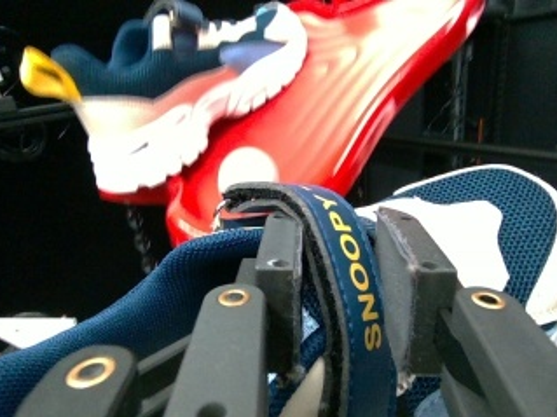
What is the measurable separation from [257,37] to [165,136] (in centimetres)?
11.7

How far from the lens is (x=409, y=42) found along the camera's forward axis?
0.274 m

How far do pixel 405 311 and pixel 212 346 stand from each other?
0.143 ft

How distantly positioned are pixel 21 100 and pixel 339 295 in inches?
47.60

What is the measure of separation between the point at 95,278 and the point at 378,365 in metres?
1.335

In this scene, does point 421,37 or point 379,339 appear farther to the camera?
point 421,37

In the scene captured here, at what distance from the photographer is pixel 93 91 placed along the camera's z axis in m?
0.264

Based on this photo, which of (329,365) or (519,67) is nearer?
(329,365)

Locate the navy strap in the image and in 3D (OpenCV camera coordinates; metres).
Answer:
[351,262], at (0.019, 0.014, 0.099)

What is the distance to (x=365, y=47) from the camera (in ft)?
0.991

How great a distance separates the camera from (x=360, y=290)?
9.4 centimetres

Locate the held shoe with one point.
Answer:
[491,227]

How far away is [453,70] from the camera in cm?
172.1

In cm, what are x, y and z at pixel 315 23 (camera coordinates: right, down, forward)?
(3.6, -17.9, 36.5)

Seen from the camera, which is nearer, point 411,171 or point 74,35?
point 74,35

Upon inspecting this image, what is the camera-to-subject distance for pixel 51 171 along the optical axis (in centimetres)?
112.1

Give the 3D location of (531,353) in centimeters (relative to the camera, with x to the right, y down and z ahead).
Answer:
(4.1, 2.3, 5.8)

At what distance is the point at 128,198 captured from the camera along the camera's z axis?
30.2 cm

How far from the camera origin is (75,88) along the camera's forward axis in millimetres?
264
